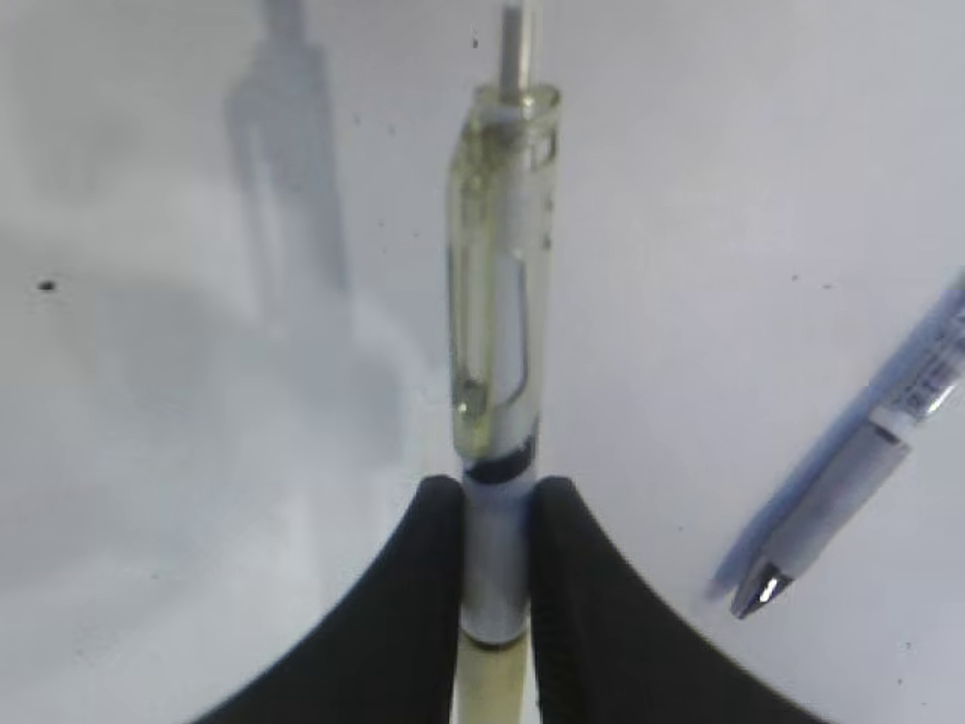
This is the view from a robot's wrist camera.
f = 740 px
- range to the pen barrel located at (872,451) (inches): 7
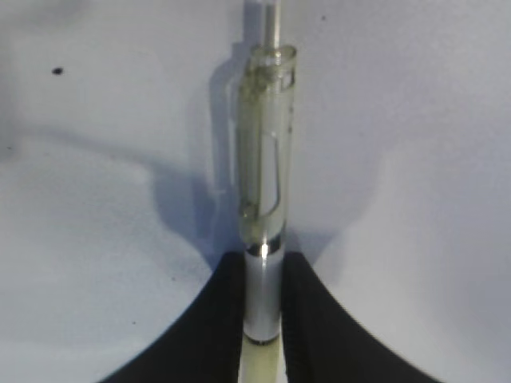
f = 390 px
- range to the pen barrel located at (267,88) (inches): 4
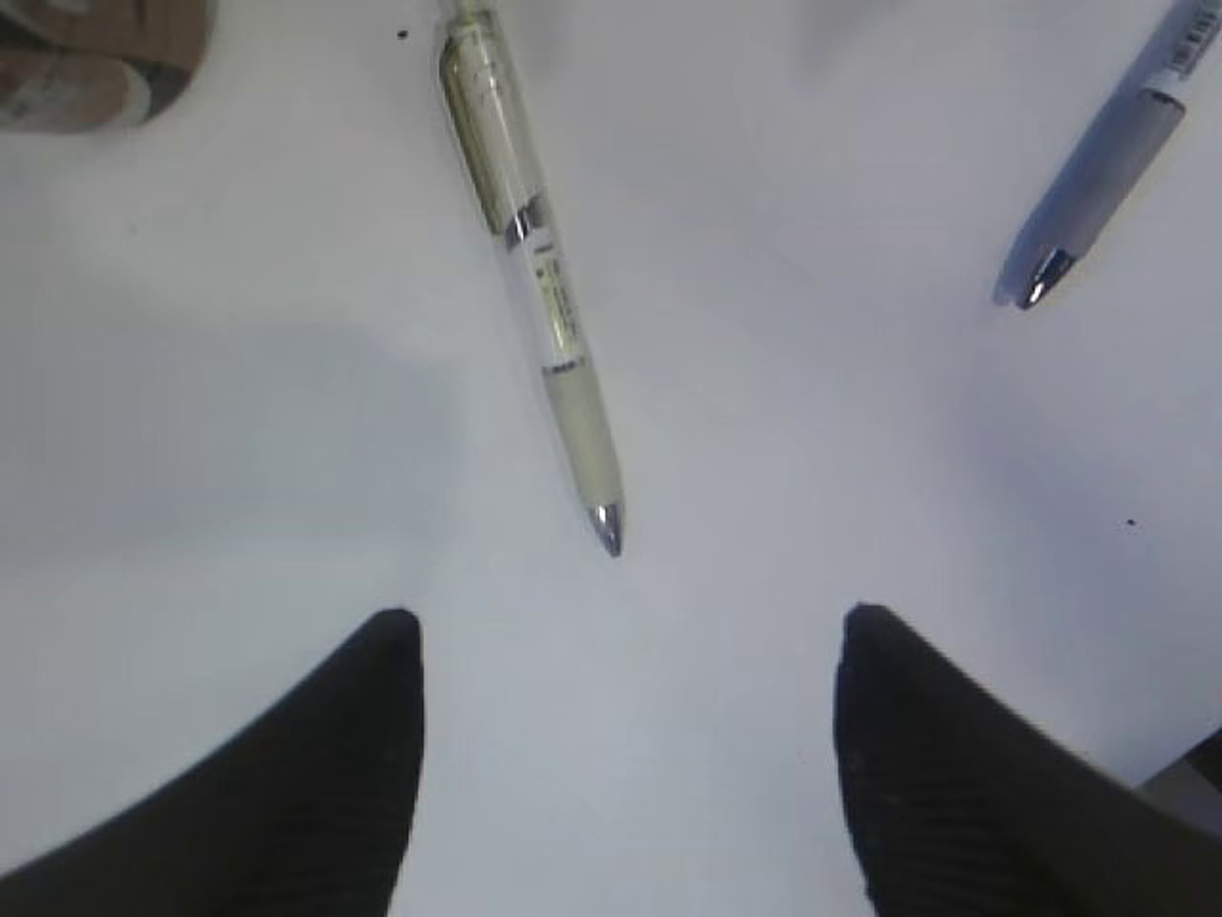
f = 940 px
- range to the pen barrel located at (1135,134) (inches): 9
